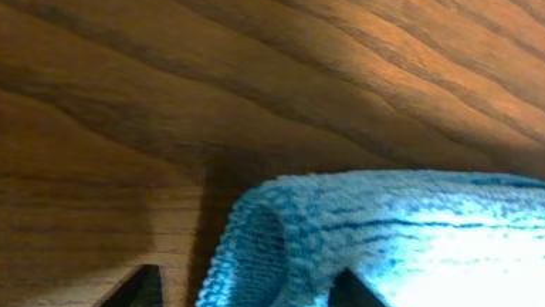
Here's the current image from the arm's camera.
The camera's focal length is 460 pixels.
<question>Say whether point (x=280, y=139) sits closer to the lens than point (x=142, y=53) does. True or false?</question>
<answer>false</answer>
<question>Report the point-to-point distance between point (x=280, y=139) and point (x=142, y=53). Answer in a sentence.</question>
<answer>The Euclidean distance from point (x=280, y=139) to point (x=142, y=53) measures 1.7 inches.</answer>
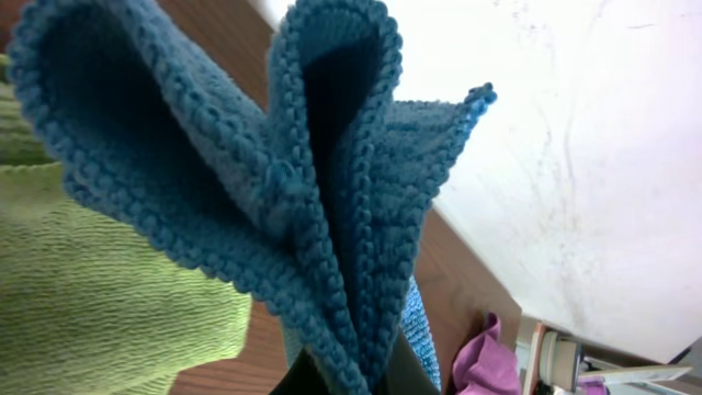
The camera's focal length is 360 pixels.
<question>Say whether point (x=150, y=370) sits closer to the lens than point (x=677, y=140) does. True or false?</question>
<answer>true</answer>
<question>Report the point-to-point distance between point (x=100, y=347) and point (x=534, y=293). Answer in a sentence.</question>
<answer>The Euclidean distance from point (x=100, y=347) to point (x=534, y=293) measures 37.7 inches.</answer>
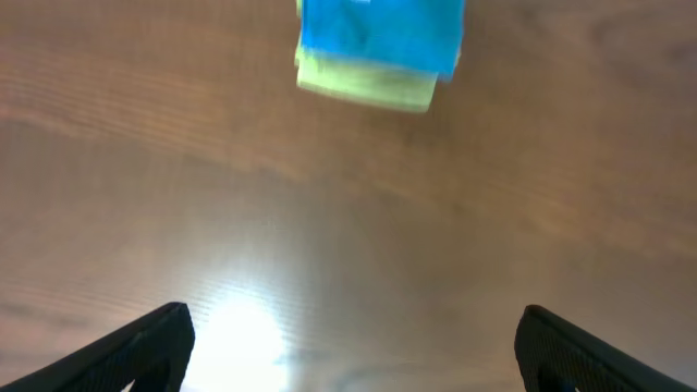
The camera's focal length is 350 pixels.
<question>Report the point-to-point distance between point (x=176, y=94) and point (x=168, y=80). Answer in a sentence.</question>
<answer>The Euclidean distance from point (x=176, y=94) to point (x=168, y=80) measures 0.7 inches.</answer>
